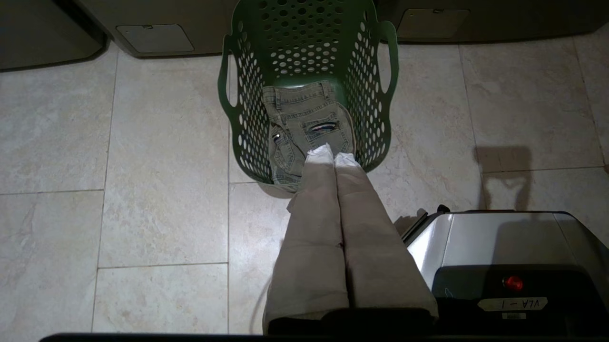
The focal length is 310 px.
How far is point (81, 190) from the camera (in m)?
0.813
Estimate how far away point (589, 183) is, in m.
0.792
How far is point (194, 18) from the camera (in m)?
0.732
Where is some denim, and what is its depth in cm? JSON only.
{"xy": [311, 121], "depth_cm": 77.0}
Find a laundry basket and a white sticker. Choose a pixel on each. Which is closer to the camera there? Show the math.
Laundry basket: pixel (301, 42), depth ≈ 72.4 cm
White sticker: pixel (529, 303), depth ≈ 51.2 cm
Comparison: 51.2 < 72.4
Closer to the camera: white sticker
